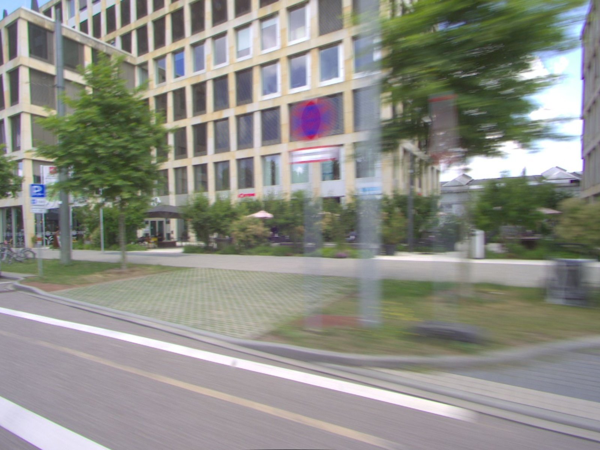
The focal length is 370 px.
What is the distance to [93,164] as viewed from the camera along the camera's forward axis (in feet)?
39.4

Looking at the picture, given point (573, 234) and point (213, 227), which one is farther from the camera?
point (213, 227)

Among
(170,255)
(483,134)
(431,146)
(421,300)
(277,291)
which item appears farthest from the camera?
(170,255)

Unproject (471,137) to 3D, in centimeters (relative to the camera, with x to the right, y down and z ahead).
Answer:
(316, -155, 691)

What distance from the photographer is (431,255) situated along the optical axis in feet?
58.5

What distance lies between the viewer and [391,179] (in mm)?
26172

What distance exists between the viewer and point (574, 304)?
7042mm

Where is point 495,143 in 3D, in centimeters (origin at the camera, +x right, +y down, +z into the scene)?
(389, -157, 752)

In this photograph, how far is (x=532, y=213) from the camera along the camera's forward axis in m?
15.2

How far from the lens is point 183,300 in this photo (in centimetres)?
797

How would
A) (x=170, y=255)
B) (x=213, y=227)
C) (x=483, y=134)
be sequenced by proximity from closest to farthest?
(x=483, y=134) → (x=170, y=255) → (x=213, y=227)

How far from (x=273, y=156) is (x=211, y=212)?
1376cm

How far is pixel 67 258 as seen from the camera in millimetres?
16512

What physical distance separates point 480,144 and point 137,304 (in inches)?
307

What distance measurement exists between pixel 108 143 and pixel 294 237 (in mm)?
8844

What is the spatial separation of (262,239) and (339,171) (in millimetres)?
17081

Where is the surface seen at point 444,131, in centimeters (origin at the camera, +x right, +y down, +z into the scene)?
(174, -109, 454)

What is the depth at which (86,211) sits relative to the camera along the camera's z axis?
2826 centimetres

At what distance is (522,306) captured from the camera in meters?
7.06

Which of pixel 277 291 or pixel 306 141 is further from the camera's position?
pixel 277 291

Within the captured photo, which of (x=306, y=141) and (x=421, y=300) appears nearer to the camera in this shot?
(x=306, y=141)

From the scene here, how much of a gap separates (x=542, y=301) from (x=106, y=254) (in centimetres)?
2118

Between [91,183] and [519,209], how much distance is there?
1632 centimetres
